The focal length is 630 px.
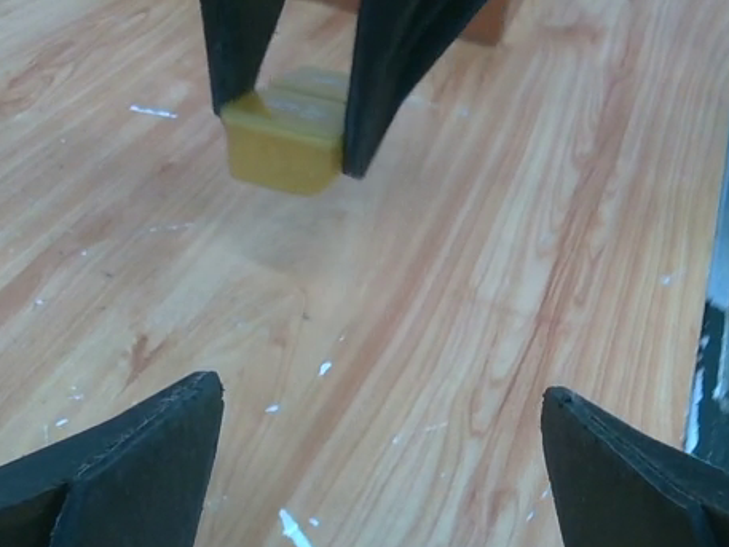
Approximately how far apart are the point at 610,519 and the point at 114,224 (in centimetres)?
25.1

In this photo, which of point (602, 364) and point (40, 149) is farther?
point (40, 149)

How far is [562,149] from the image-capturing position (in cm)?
34.7

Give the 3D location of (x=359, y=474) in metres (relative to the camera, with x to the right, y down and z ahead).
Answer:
(-0.002, 0.071, 0.215)

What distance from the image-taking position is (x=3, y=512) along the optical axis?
0.222ft

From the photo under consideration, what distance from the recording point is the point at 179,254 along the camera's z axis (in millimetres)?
278

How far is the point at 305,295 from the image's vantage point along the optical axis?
0.872 ft

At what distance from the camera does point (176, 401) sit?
12.3 centimetres

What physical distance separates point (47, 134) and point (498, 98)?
0.815ft

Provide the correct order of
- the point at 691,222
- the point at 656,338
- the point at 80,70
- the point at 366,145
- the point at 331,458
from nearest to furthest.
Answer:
1. the point at 366,145
2. the point at 331,458
3. the point at 656,338
4. the point at 691,222
5. the point at 80,70

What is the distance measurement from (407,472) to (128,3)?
0.36 m

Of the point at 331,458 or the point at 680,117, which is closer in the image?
the point at 331,458

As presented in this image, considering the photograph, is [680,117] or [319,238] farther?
[680,117]

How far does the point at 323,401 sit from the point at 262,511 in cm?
4.7

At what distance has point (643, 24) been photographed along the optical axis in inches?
17.75

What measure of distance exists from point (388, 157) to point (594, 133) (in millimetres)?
123

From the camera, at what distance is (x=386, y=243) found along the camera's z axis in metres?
0.29

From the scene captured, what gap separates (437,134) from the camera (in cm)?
34.7

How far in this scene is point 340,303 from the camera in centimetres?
26.4

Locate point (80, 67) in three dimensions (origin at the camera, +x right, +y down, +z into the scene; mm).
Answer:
(-162, -117, 366)

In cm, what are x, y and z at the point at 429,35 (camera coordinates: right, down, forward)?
(2.1, -7.4, 19.9)

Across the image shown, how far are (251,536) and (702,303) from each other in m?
0.22

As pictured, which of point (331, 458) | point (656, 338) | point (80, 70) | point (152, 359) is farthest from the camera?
point (80, 70)
